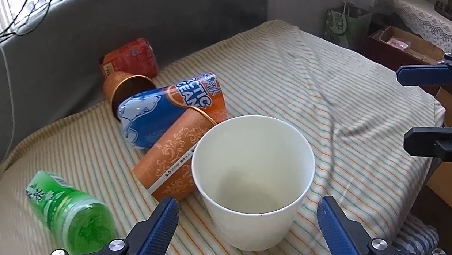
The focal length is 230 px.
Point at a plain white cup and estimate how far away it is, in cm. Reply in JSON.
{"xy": [253, 166], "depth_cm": 18.4}
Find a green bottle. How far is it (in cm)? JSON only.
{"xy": [79, 220], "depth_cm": 14.2}
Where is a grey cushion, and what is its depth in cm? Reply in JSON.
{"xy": [184, 6], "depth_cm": 38.7}
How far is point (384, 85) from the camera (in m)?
0.323
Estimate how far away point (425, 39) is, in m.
0.767
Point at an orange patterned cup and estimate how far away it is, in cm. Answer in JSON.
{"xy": [164, 171], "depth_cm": 18.1}
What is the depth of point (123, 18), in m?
0.321
